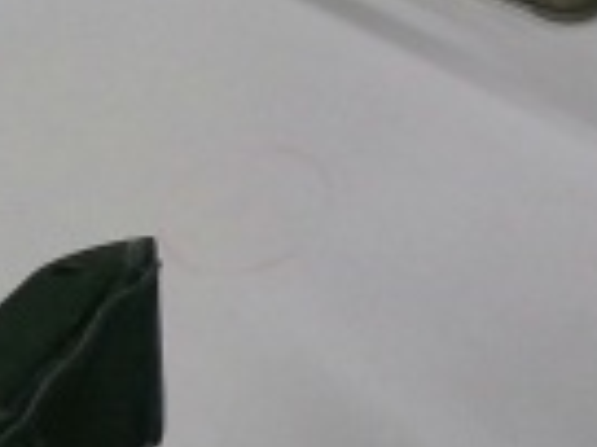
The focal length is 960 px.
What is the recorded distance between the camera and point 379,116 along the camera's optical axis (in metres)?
0.228

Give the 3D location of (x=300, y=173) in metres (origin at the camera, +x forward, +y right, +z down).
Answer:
(0.219, 0.001, -0.012)

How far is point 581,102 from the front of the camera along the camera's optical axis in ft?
0.712

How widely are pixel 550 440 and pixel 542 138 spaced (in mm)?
78

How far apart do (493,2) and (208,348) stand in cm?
12.5

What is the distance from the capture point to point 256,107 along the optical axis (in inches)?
9.39

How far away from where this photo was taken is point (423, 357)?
177mm

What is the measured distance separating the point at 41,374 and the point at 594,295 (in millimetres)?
130

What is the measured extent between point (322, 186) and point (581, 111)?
62 mm

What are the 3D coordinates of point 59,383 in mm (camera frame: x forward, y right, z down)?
(74, -18, 12)

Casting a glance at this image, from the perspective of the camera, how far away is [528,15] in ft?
0.799

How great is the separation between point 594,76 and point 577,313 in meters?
0.071

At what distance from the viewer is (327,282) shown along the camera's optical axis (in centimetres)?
19.5

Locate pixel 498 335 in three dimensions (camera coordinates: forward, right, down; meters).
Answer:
(0.177, 0.038, 0.021)

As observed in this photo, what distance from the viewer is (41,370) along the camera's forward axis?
0.240 ft

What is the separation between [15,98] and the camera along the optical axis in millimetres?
261

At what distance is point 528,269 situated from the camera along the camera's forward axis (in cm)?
18.6
